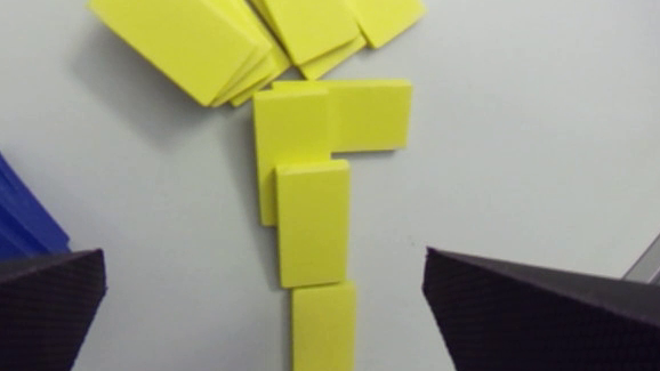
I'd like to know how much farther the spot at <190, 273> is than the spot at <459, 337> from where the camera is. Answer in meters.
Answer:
Around 0.060 metres
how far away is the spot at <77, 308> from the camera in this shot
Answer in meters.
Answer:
Around 0.098 metres
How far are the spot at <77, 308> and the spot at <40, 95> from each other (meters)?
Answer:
Around 0.077 metres
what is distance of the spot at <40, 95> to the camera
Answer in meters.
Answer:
Around 0.140 metres
